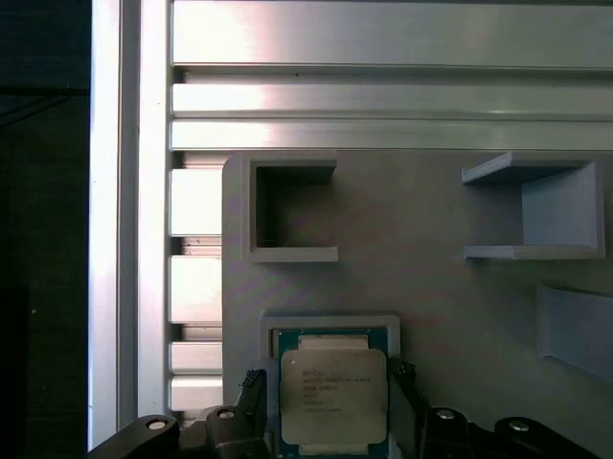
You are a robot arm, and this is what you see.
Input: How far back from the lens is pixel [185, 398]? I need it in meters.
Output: 0.173 meters
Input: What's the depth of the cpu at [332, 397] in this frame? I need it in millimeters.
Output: 151 millimeters
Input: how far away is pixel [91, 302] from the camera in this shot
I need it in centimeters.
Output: 17.3 centimeters
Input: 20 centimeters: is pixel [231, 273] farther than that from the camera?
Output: no
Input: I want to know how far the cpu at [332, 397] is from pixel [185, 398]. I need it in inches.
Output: 2.8 inches
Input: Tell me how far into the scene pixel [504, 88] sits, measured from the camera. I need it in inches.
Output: 7.0 inches
